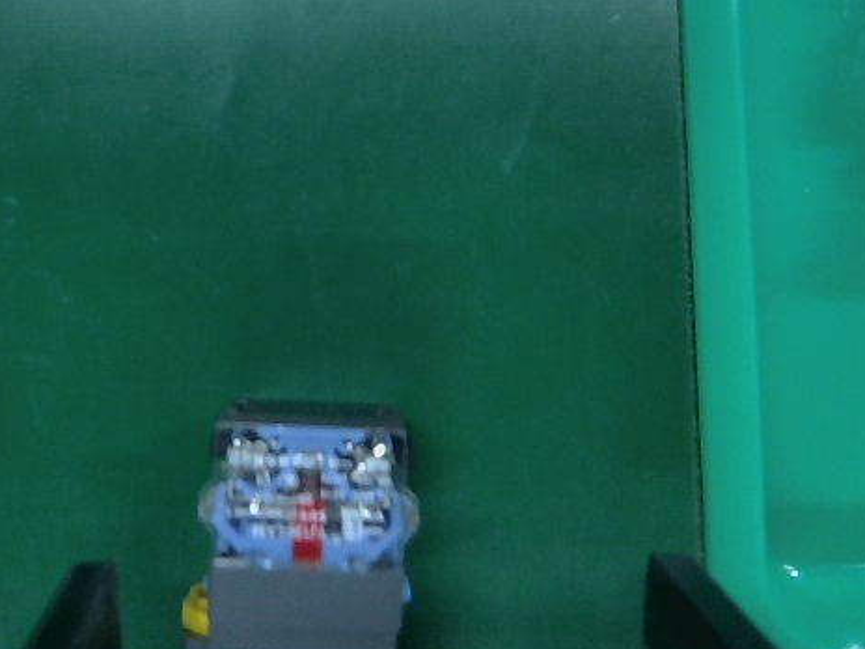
Query: what in-plane offset gets the end effector aligned with the button near (301, 538) in the wrist cam view
Result: Left 1.4 centimetres; up 1.6 centimetres
Query: I want to know how far the button near (301, 538) is from the camera.
Result: Roughly 14.1 centimetres
